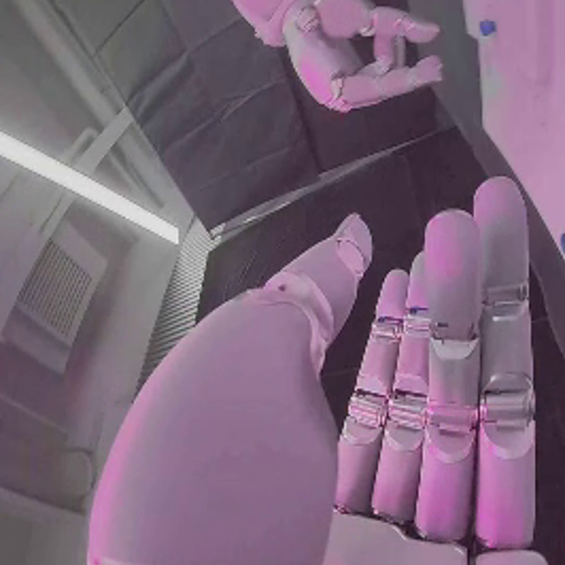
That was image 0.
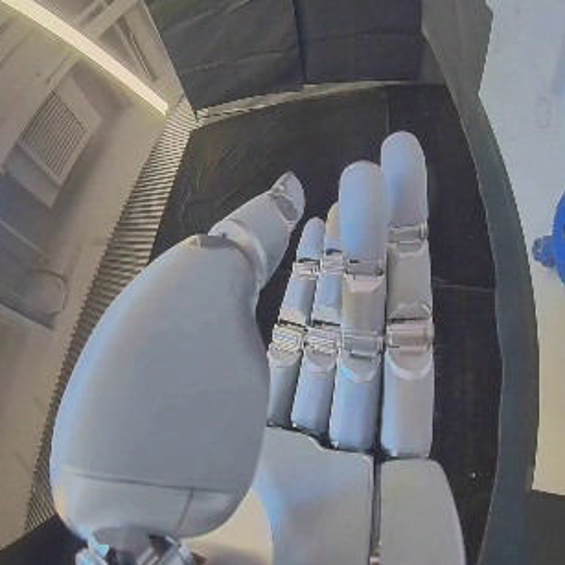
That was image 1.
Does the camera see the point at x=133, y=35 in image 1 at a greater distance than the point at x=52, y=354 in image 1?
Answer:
Yes
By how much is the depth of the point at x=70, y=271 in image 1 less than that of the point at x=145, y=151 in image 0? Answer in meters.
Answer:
1.21 m
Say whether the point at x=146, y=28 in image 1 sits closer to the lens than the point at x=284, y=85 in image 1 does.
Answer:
No
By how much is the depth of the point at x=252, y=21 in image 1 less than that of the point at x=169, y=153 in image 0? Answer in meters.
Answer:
0.39 m
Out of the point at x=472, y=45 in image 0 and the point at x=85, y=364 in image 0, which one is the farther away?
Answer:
The point at x=85, y=364 in image 0
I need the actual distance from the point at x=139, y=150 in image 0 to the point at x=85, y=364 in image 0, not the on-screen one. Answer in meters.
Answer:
1.71 m
